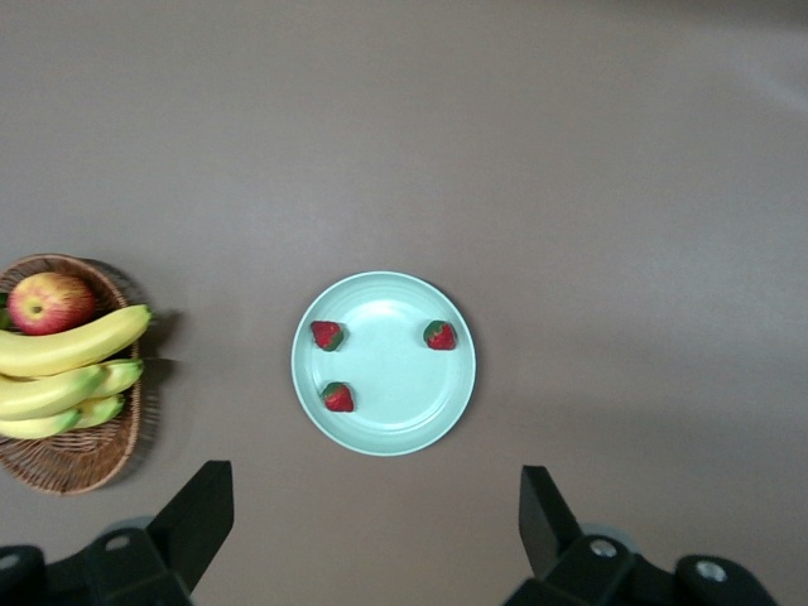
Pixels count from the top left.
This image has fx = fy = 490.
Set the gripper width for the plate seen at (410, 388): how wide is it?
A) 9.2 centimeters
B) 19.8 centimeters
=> B
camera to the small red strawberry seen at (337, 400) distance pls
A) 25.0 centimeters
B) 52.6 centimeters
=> B
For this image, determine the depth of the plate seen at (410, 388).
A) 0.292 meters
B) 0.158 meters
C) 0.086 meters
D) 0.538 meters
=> D
